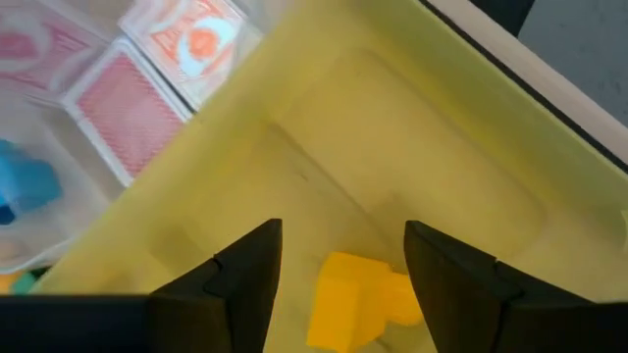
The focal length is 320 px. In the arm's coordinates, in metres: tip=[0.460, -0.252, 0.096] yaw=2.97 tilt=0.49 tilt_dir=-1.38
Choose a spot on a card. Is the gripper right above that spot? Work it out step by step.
Card: at (128, 111)
Spot straight below the gripper: (359, 221)
Offset right in the picture ≈ -0.152 m
Offset up in the picture ≈ 0.073 m
Picture right, in the arm's axes = (cos(yaw), sin(yaw)) = (cos(2.97), sin(2.97)) = (-0.985, 0.171)
Picture up, in the arm's axes = (-sin(yaw), cos(yaw)) = (-0.171, -0.985)
Move = offset right * picture right + offset up * picture up = -0.152 * (-0.985, 0.171) + 0.073 * (-0.171, -0.985) = (0.137, -0.098) m
Goal = tip + move = (0.460, -0.252) + (0.137, -0.098) = (0.597, -0.350) m
Distance to move = sqrt(0.137^2 + (-0.098)^2) = 0.168 m
Lined up (within 0.02 m)? 0.168 >= 0.02, so no
